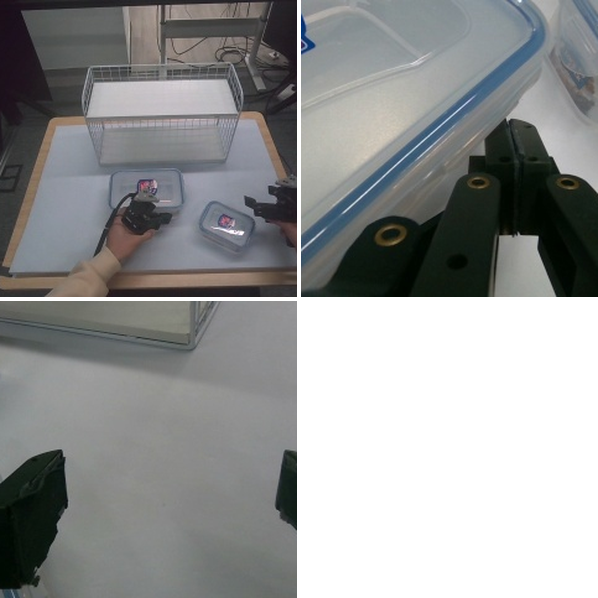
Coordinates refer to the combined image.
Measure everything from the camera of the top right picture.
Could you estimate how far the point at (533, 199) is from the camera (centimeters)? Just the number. 8.4
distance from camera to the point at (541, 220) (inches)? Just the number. 3.2
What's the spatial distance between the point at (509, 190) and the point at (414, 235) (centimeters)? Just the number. 3.7
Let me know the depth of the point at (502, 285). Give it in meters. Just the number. 0.120
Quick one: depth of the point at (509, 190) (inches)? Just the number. 3.4
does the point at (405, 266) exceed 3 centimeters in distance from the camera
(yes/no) yes
